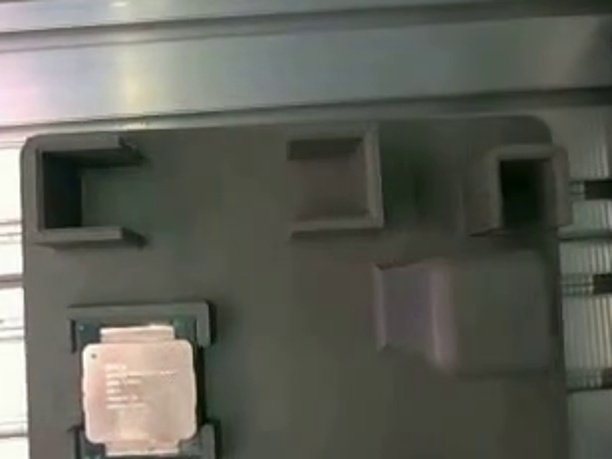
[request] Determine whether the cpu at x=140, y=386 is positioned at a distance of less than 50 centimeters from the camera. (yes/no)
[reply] Yes
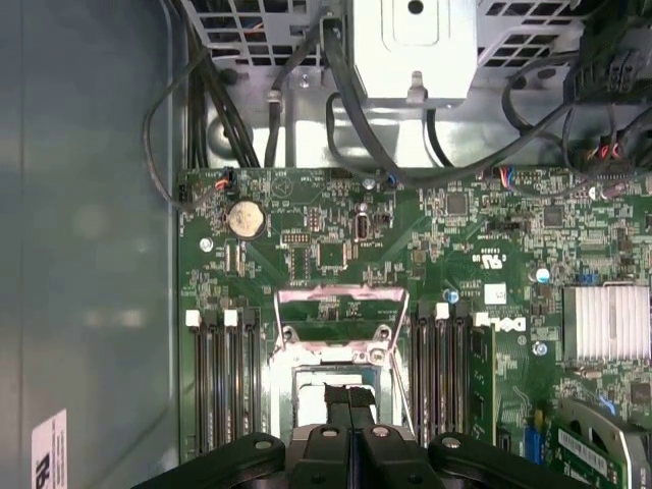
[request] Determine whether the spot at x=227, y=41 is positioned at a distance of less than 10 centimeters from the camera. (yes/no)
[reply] No
